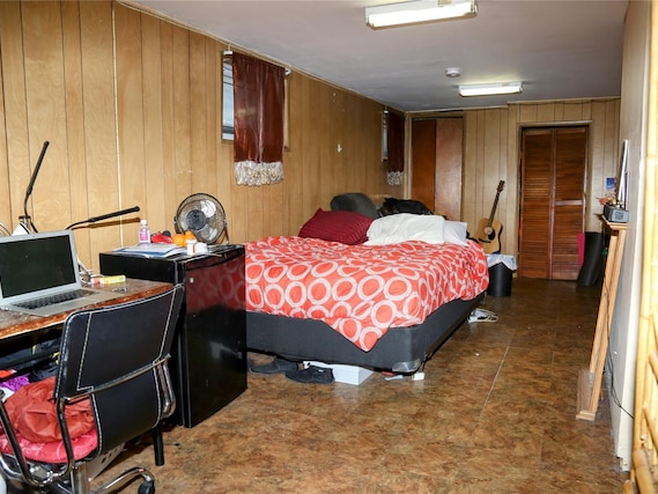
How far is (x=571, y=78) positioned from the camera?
5270 millimetres

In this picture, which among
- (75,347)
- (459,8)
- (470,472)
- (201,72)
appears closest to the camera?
(75,347)

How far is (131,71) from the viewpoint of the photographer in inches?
124

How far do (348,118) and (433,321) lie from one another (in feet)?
10.5

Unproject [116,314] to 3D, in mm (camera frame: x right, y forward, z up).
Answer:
(-631, 1605, -199)

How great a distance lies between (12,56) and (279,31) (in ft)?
5.55

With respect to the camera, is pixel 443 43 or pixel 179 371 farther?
pixel 443 43

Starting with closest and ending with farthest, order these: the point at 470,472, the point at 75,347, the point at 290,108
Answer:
the point at 75,347 < the point at 470,472 < the point at 290,108

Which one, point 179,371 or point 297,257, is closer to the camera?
point 179,371

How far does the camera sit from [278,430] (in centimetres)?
271

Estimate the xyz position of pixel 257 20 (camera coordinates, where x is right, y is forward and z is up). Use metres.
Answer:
(-0.45, 3.39, 1.42)

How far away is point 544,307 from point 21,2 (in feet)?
15.9

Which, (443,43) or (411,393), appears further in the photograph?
(443,43)

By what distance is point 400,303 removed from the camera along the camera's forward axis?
9.89 ft

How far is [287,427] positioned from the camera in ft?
9.02

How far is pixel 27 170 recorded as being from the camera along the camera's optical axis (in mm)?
2604

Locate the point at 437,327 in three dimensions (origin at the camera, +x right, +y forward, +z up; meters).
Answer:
(0.70, 3.46, -0.52)

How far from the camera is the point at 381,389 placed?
3251 millimetres

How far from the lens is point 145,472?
6.88ft

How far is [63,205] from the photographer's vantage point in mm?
2793

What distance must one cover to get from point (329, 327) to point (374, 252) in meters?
0.97

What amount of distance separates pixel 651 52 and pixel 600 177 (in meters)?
5.49

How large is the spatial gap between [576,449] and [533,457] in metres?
0.24
